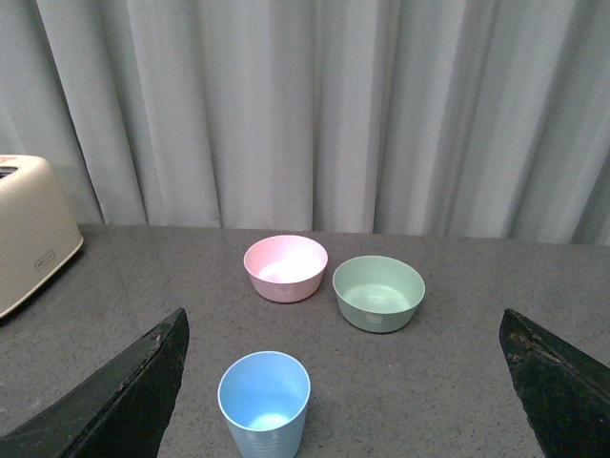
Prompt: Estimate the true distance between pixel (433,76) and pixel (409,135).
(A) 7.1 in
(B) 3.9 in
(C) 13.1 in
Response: B

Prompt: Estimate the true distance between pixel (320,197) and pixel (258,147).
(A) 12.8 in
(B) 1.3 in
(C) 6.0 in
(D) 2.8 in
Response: C

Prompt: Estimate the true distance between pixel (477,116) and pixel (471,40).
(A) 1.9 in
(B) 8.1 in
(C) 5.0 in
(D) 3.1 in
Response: C

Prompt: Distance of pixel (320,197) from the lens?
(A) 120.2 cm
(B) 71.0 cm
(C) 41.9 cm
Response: B

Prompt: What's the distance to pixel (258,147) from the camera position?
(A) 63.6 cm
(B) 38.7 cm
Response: A

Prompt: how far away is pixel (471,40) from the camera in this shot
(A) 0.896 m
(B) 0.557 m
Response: B

